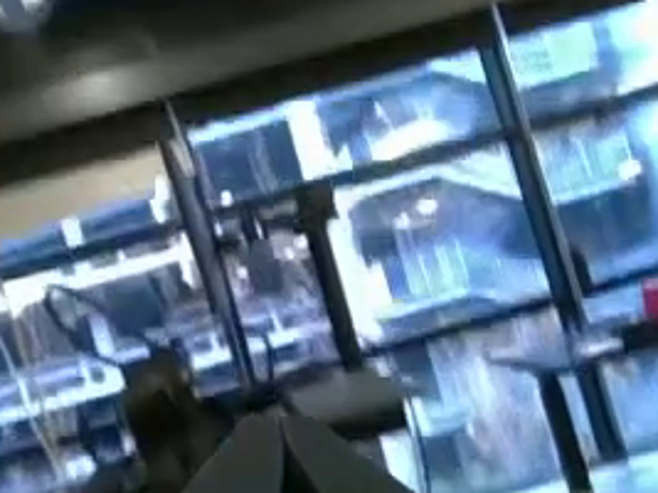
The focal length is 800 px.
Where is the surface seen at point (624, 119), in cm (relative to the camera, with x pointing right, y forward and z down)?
(140.7, 421.6, -60.4)

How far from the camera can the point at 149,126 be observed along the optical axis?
13.021 ft

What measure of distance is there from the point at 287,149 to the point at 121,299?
110.6 centimetres

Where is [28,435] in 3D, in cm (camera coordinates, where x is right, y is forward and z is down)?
(-148.1, 375.2, 92.5)

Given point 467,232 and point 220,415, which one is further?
point 467,232

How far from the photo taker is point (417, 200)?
4.12 m

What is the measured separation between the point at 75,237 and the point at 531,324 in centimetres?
226.8

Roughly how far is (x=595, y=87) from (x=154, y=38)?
2.15 m

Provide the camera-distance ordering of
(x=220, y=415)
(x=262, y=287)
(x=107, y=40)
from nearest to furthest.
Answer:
(x=220, y=415), (x=262, y=287), (x=107, y=40)

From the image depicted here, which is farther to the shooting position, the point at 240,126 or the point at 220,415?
the point at 240,126

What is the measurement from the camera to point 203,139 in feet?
13.23

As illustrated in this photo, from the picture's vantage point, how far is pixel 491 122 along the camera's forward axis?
163.70 inches

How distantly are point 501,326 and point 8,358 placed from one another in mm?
2423

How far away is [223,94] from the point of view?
13.326 feet

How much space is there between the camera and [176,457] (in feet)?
1.99

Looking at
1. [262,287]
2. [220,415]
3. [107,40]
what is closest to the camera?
[220,415]

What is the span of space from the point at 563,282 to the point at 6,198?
9.085ft

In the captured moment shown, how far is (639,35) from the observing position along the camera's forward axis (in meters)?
4.23

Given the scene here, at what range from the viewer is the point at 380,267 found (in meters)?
4.08

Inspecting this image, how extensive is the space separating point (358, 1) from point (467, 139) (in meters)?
0.85

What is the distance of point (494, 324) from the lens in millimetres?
4044

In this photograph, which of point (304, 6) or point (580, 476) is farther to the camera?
point (304, 6)

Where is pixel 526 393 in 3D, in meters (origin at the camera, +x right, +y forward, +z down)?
(0.926, 3.988, 0.709)
